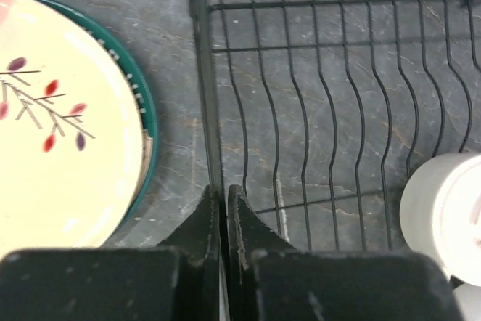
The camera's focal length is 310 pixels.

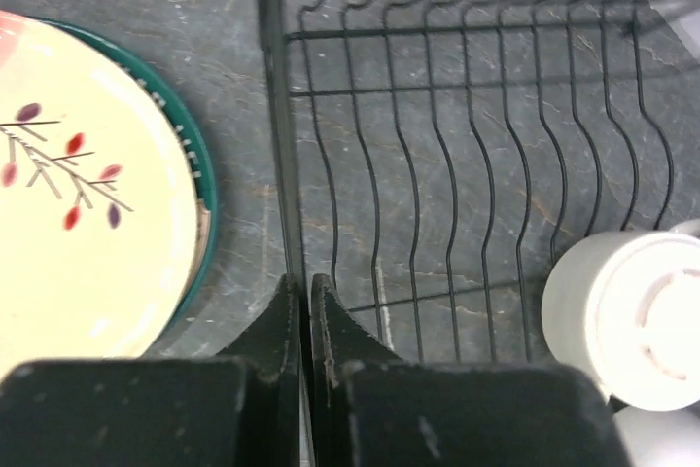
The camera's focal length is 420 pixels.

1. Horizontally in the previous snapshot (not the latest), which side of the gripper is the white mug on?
right
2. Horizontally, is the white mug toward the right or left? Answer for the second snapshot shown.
right
